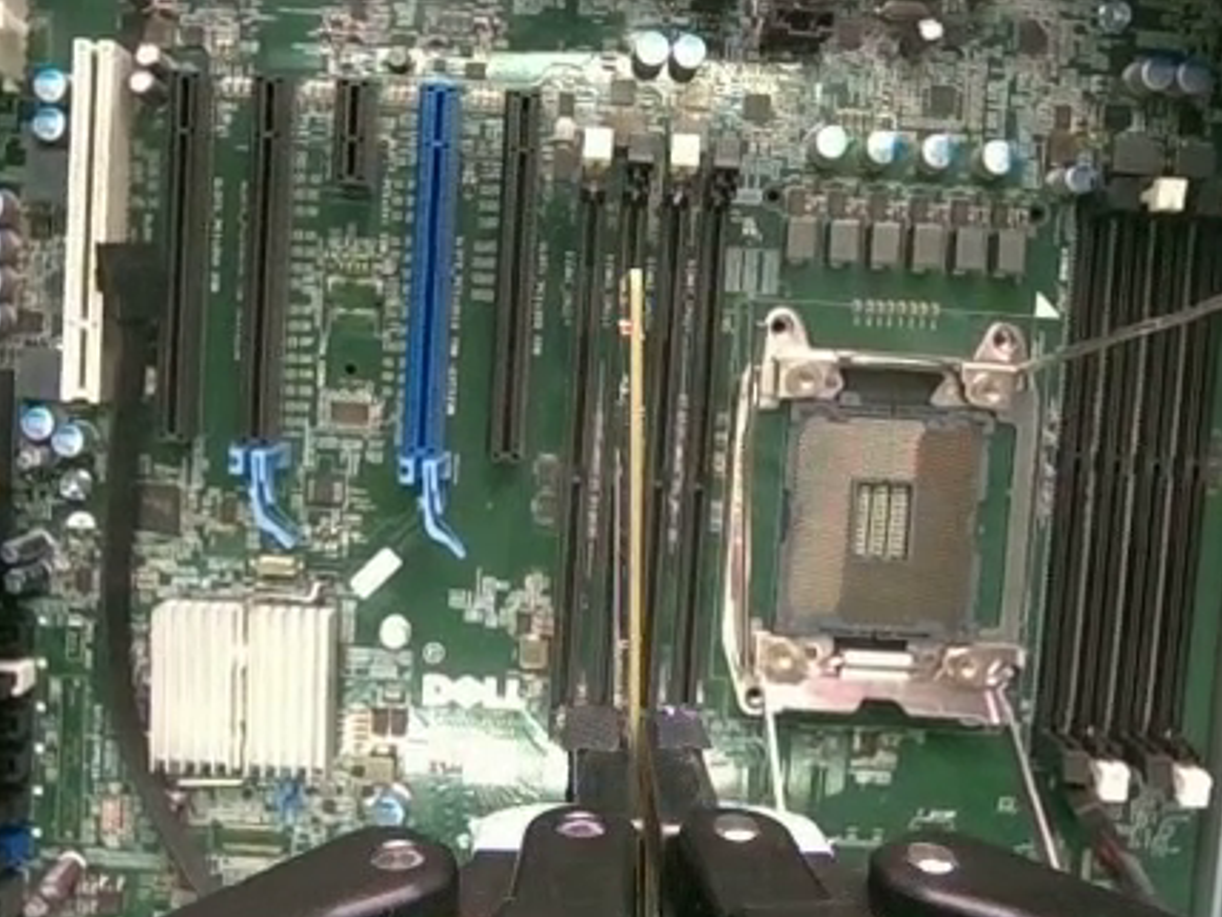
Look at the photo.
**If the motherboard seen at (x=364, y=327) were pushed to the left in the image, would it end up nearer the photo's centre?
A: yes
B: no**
B: no

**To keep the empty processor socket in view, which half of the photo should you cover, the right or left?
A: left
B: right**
A: left

